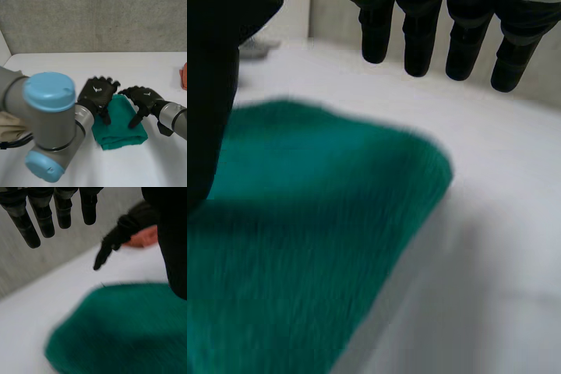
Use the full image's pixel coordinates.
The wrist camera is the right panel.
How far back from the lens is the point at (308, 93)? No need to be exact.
18 in

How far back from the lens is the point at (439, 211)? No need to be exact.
9 in

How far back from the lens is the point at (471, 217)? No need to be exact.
9 in

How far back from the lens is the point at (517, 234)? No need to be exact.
9 in

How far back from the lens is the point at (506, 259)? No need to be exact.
8 in

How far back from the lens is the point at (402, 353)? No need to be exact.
6 in

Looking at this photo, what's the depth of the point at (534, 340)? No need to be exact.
6 in

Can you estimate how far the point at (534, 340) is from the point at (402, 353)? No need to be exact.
3 in

